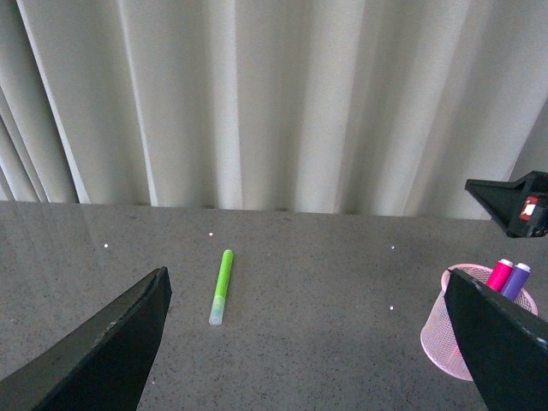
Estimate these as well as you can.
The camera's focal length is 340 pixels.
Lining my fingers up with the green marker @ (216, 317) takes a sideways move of eighty-one millimetres left.
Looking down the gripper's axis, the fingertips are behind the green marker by two hundred twenty-nine millimetres.
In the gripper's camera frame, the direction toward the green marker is down.
